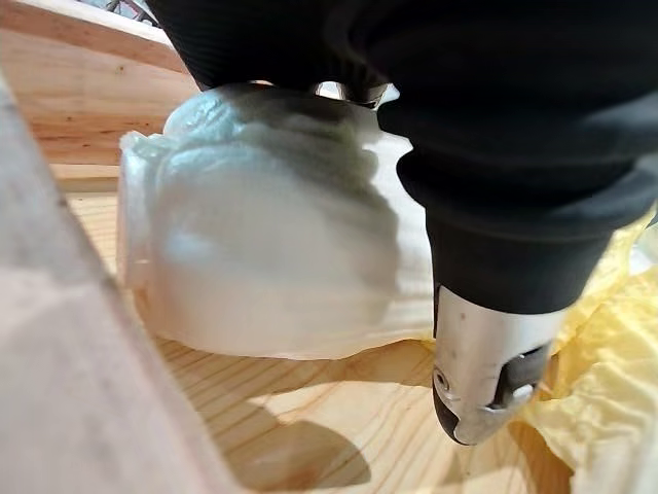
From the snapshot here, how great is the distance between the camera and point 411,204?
0.304 ft

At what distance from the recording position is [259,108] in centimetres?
8.4

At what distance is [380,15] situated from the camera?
0.046 metres

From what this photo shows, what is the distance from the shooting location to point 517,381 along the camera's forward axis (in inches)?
2.91

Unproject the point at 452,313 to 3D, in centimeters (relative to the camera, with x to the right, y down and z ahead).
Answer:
(2.7, 1.3, 7.2)

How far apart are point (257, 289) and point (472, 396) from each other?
6.1 centimetres

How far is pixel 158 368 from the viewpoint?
54 millimetres

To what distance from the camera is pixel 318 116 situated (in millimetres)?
86

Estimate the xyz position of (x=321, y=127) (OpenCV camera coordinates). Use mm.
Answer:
(-5, -36, 86)

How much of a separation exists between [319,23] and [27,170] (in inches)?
2.40

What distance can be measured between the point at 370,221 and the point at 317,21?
4.7 cm

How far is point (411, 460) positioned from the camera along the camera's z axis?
0.366 feet

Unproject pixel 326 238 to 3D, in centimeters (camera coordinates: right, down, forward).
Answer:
(-0.3, -0.5, 8.5)

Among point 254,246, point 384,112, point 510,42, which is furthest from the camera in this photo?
point 254,246

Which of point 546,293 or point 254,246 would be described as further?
point 254,246

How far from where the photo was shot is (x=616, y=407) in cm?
11.6

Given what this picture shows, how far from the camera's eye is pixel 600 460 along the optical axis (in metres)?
0.106

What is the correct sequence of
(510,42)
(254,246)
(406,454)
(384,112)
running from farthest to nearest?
(406,454) → (254,246) → (384,112) → (510,42)

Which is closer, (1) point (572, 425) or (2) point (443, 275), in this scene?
(2) point (443, 275)

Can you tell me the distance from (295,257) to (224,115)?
4.3 cm

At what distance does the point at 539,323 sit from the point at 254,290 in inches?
2.63

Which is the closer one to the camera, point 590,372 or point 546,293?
point 546,293
